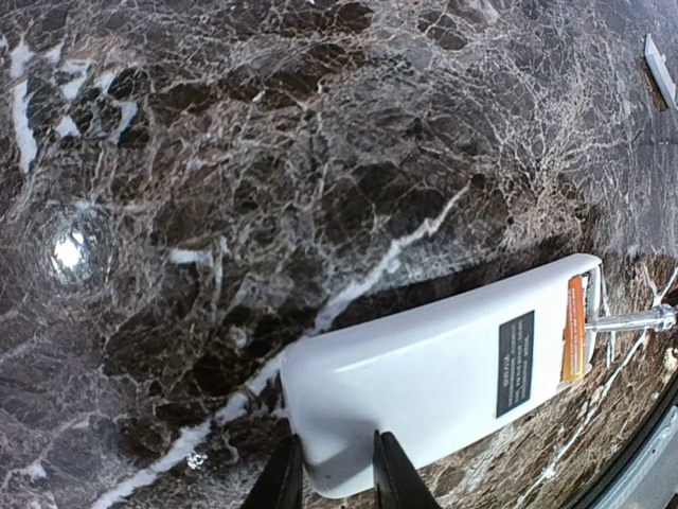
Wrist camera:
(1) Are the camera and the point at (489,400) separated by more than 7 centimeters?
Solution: Yes
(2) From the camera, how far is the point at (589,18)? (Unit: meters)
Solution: Maybe 0.129 meters.
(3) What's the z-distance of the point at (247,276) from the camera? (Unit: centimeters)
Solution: Its depth is about 9.4 centimeters.
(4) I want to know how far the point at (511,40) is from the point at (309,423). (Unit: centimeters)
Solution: Looks like 15.0 centimeters.
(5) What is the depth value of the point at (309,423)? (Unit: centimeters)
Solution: That's 8.7 centimeters.
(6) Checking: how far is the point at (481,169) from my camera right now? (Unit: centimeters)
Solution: It's 11.3 centimeters away.
